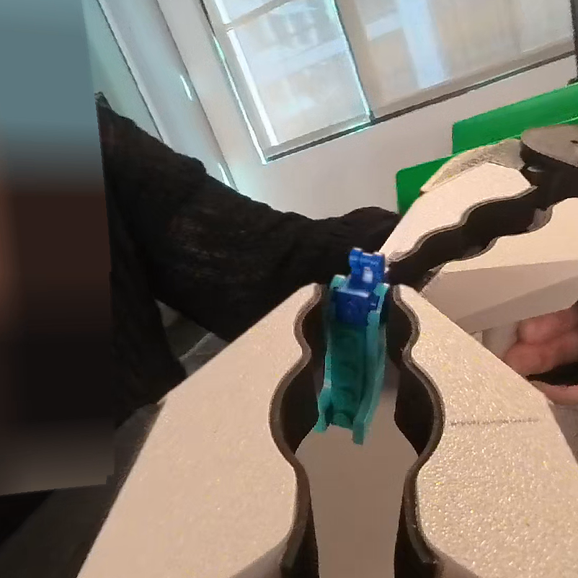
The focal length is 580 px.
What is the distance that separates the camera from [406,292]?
127 mm

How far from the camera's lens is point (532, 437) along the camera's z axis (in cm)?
8.3

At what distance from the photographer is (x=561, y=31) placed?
2567 millimetres

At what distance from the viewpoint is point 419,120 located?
295.5 cm

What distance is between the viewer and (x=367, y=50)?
118.74 inches

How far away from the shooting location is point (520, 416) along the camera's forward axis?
87mm

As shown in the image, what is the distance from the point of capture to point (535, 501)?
0.07m
